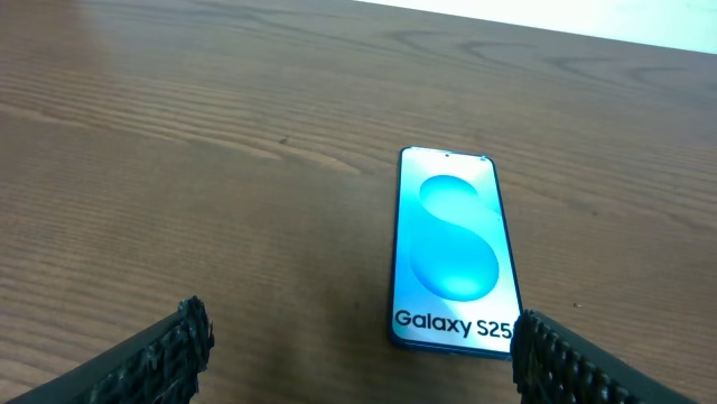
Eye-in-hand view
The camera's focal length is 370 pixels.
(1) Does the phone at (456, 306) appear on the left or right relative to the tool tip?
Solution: right
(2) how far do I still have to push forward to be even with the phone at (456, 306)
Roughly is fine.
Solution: about 8 centimeters
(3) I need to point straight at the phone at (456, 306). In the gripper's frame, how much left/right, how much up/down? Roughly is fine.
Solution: 5 centimeters right; 7 centimeters down
